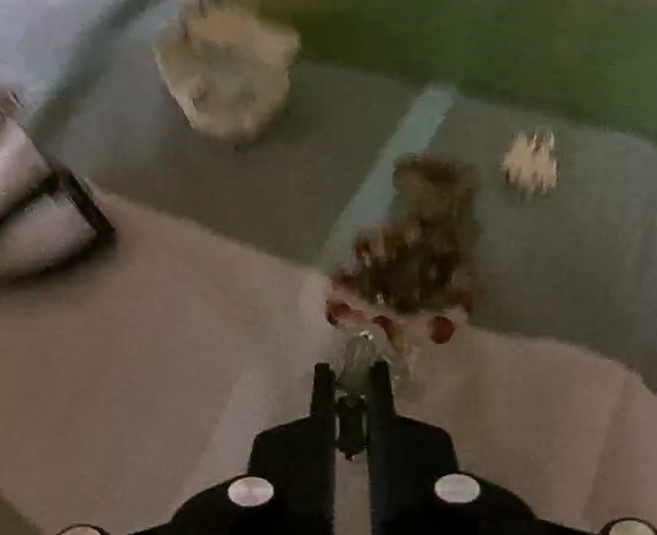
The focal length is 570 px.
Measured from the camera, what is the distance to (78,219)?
0.765 feet

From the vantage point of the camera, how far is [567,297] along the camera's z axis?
0.174 m

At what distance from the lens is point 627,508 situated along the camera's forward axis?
133mm

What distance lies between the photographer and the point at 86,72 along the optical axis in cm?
29.6

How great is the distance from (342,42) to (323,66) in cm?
1.9

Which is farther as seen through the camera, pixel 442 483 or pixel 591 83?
pixel 591 83

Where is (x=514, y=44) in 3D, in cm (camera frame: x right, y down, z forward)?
(7.5, -9.0, 20.7)

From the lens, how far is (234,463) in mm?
163

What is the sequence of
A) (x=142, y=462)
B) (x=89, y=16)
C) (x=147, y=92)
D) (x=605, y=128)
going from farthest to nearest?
(x=89, y=16) > (x=147, y=92) > (x=605, y=128) > (x=142, y=462)

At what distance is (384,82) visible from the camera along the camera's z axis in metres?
0.251

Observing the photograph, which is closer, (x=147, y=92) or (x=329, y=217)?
(x=329, y=217)

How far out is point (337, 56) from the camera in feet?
0.853

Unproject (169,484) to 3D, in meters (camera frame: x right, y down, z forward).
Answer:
(-0.050, 0.068, 0.161)

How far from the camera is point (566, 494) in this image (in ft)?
0.457

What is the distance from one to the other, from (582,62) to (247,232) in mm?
148

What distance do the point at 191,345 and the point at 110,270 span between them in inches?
2.12

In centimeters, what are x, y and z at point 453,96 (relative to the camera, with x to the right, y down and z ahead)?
(5.5, -7.5, 23.8)

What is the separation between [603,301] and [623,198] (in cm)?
4.7

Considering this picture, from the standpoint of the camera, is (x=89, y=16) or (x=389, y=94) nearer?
(x=389, y=94)

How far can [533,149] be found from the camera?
199 mm

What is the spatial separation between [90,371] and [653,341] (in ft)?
0.633

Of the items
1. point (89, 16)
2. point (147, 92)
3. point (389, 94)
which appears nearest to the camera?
point (389, 94)

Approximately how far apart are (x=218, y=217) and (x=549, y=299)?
128mm
